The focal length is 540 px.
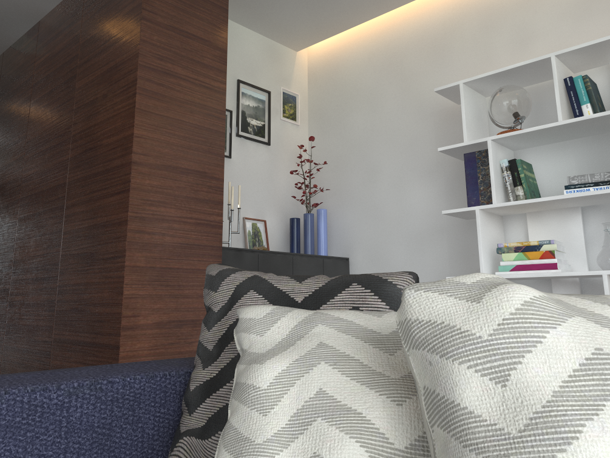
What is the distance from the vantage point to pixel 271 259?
3.17m

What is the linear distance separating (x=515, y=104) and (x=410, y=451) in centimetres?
251

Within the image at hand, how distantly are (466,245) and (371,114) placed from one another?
46.0 inches

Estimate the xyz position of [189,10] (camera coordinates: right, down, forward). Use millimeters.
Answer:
(-635, -1192, 2840)

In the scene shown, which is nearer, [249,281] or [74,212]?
[249,281]

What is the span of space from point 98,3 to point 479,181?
2374 mm

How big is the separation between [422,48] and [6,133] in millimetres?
2984

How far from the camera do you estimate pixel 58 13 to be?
3398mm

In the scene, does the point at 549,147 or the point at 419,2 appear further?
the point at 419,2

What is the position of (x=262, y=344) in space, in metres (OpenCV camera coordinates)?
(-0.06, 0.16, 0.77)

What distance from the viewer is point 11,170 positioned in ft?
11.9

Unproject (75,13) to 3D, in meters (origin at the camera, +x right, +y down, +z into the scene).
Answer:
(-1.42, -1.33, 3.20)

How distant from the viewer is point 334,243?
386 cm

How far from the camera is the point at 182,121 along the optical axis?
2746mm

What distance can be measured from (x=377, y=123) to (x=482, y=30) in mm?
897

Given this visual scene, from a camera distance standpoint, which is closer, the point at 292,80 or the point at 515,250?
the point at 515,250

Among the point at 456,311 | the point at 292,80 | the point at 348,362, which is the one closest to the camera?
the point at 456,311

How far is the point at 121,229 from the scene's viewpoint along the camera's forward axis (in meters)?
2.51

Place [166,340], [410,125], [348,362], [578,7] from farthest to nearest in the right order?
[410,125] → [578,7] → [166,340] → [348,362]

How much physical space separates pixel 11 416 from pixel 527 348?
673 millimetres

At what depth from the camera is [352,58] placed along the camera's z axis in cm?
390

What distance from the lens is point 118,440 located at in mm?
869

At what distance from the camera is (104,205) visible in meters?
2.65
